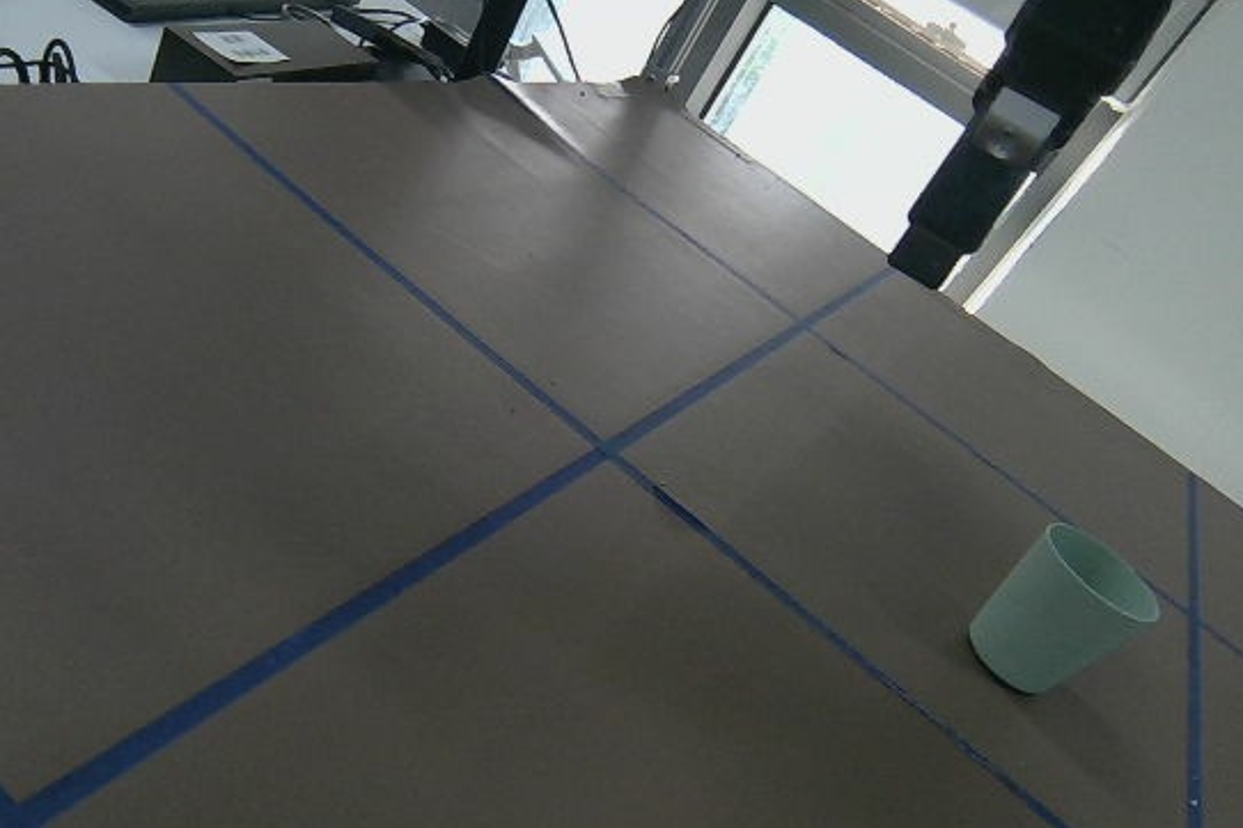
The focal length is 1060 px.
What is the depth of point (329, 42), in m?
1.034
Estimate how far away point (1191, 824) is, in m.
0.626
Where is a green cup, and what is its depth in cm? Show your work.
Position in the image: (1072, 599)
Endpoints: (998, 677), (1118, 557)
Apparent size = sqrt((1118 - 998)^2 + (677 - 557)^2) = 170 px
Actual size ≈ 10.3 cm
Depth = focal length * actual size / apparent size = 1060 * 10.3 / 170 = 64.2 cm
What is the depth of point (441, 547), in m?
0.500
